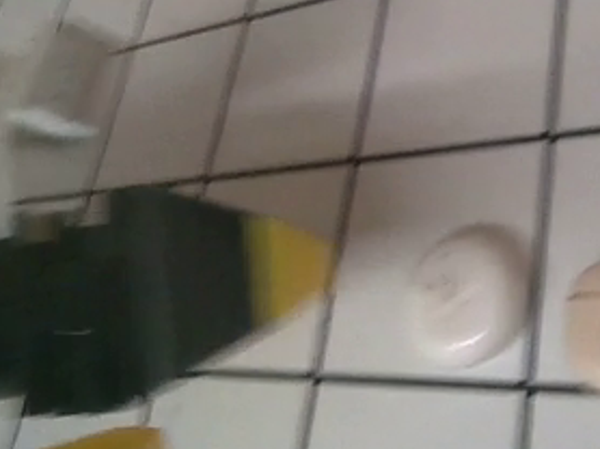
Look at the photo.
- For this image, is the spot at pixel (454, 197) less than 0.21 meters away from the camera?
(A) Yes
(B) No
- B
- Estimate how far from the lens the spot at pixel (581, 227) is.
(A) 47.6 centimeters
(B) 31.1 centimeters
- B
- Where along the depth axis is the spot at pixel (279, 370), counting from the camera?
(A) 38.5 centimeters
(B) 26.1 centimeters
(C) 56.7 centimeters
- A
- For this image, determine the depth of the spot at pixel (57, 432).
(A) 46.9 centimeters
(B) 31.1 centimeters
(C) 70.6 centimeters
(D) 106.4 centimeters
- A
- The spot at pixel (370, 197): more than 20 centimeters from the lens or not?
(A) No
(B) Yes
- B
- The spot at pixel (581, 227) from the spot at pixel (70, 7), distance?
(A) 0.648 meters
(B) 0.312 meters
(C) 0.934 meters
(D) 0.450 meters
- D
